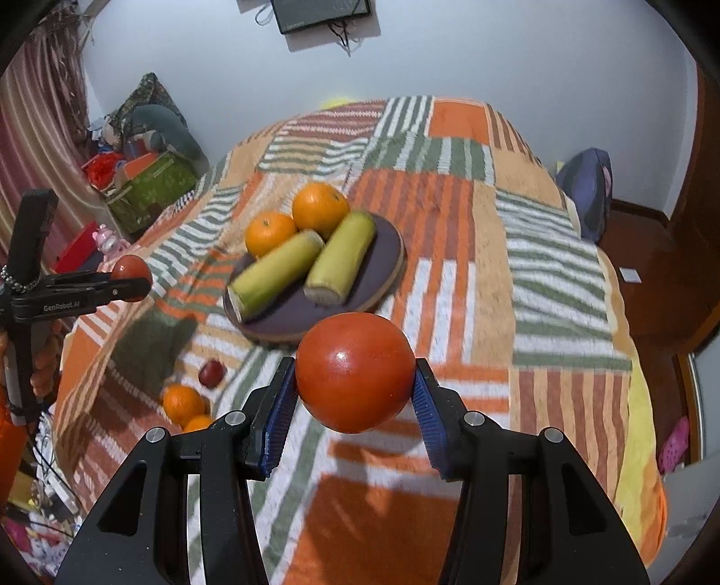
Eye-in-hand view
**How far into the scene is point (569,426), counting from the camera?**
Its depth is about 5.4in.

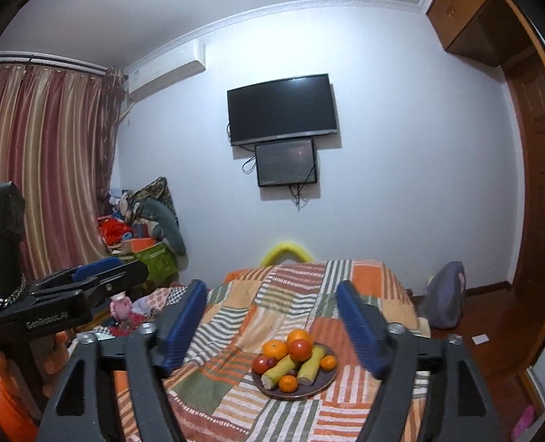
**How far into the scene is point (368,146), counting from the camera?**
Its depth is about 51.9in.

